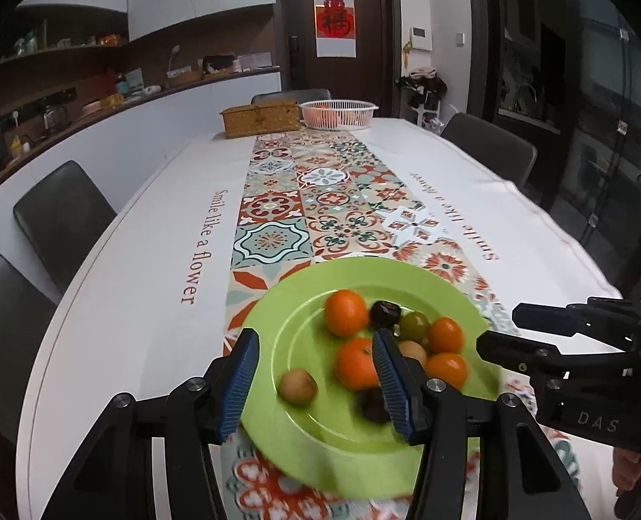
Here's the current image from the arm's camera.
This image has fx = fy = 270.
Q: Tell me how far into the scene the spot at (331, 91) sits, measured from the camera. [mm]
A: 1911mm
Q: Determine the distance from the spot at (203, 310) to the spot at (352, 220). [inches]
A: 9in
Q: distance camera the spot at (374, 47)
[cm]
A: 168cm
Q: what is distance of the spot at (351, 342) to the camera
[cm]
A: 18cm
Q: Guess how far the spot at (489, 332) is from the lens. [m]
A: 0.13m
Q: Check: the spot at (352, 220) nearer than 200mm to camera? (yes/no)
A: no
